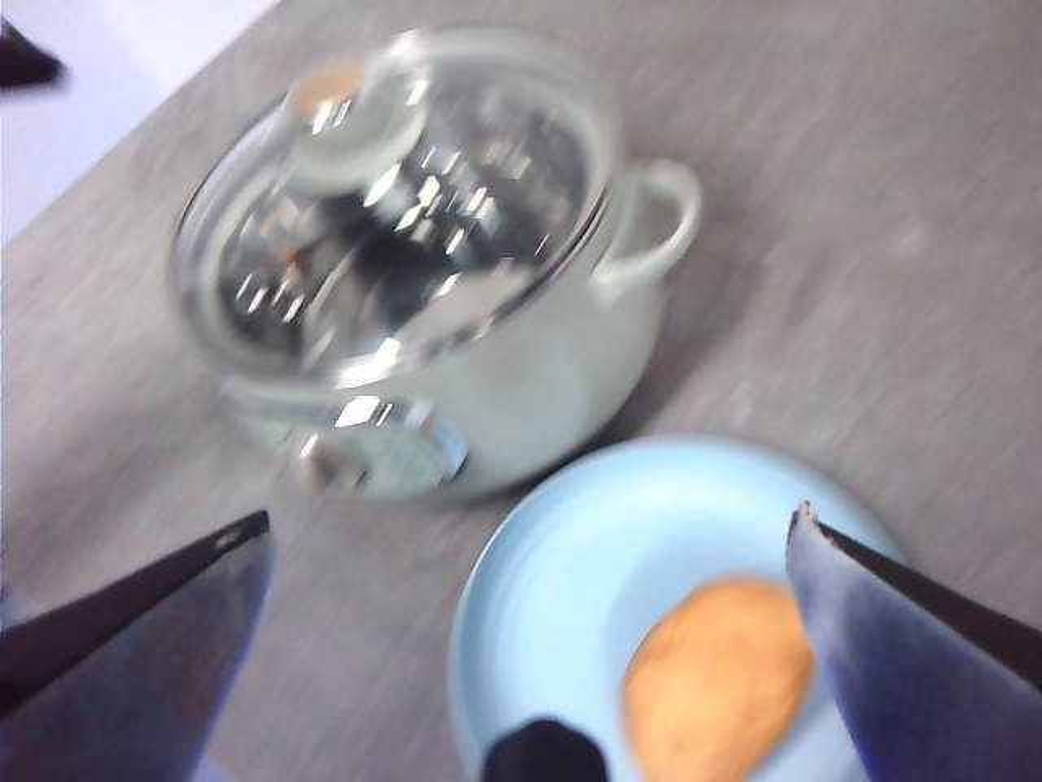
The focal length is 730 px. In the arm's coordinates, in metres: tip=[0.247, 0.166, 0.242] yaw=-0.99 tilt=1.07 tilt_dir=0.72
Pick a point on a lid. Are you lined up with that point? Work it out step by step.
Lid: pixel (388, 147)
Going straight down, the gripper lands at: (648, 771)
Offset right in the picture ≈ -0.082 m
Offset up in the picture ≈ 0.237 m
Picture right, in the arm's axes = (cos(yaw), sin(yaw)) = (cos(-0.99), sin(-0.99)) = (0.549, -0.836)
Picture up, in the arm's axes = (-sin(yaw), cos(yaw)) = (0.836, 0.549)
Move = offset right * picture right + offset up * picture up = -0.082 * (0.549, -0.836) + 0.237 * (0.836, 0.549) = (0.153, 0.199) m
Target = tip + move = (0.247, 0.166) + (0.153, 0.199) = (0.400, 0.365) m
Distance to move = sqrt(0.153^2 + 0.199^2) = 0.251 m
Lined up (within 0.02 m)? 0.251 >= 0.02, so no
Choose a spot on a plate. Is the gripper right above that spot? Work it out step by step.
Plate: pixel (621, 533)
Going straight down, the gripper lands at: (648, 771)
Offset right in the picture ≈ -0.006 m
Offset up in the picture ≈ 0.114 m
Picture right, in the arm's axes = (cos(yaw), sin(yaw)) = (cos(-0.99), sin(-0.99)) = (0.549, -0.836)
Picture up, in the arm's axes = (-sin(yaw), cos(yaw)) = (0.836, 0.549)
Move = offset right * picture right + offset up * picture up = -0.006 * (0.549, -0.836) + 0.114 * (0.836, 0.549) = (0.092, 0.068) m
Target = tip + move = (0.247, 0.166) + (0.092, 0.068) = (0.339, 0.234) m
Distance to move = sqrt(0.092^2 + 0.068^2) = 0.114 m
Lined up (within 0.02 m)? 0.114 >= 0.02, so no
